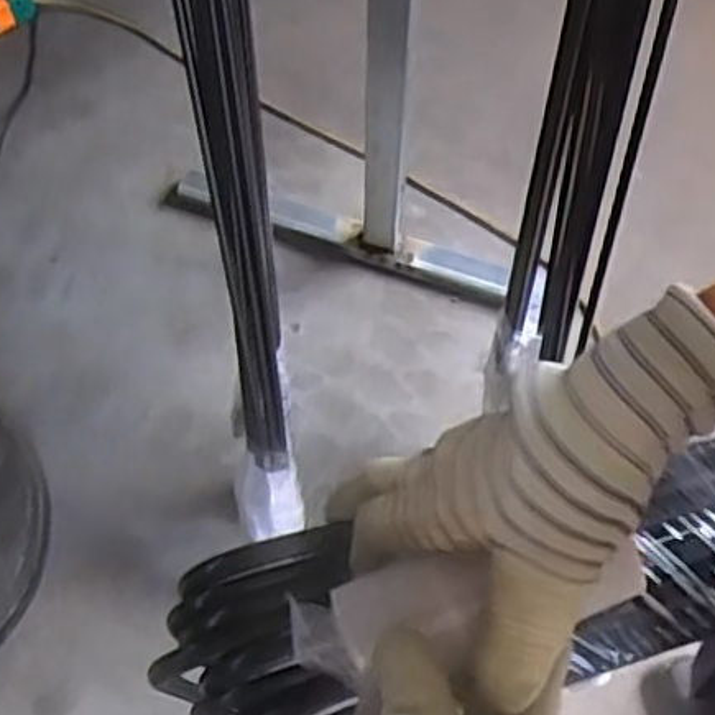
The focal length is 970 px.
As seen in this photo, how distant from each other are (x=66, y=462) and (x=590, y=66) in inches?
32.53

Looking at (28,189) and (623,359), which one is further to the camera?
(28,189)

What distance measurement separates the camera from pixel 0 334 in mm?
1350

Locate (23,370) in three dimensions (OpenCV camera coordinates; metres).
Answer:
(-0.461, 0.018, 1.334)

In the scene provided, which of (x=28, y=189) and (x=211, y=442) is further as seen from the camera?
(x=28, y=189)

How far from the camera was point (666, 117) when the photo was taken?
156.4 cm

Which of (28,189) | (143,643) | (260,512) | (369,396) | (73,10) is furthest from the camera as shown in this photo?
(73,10)

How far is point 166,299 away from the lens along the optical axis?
1.39 meters

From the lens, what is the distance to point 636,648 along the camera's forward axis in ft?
1.25

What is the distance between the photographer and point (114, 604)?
1.20m

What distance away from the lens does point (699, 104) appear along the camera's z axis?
62.13 inches

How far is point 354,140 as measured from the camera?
1.55 meters

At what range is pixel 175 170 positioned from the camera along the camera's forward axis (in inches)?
58.35

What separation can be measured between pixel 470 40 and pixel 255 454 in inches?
30.90

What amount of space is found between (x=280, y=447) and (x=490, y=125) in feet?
2.57

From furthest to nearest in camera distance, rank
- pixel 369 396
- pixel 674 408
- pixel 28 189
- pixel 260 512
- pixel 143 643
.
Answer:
pixel 28 189 → pixel 369 396 → pixel 143 643 → pixel 260 512 → pixel 674 408

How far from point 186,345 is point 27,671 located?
466mm

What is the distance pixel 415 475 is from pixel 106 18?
5.018 feet

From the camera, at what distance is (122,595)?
121.5cm

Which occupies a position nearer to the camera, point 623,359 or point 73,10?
point 623,359

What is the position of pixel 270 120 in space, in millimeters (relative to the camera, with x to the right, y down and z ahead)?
(-138, -374, 1540)

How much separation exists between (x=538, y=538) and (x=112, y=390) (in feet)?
3.61

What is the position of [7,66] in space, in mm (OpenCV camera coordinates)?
(-575, -478, 1591)
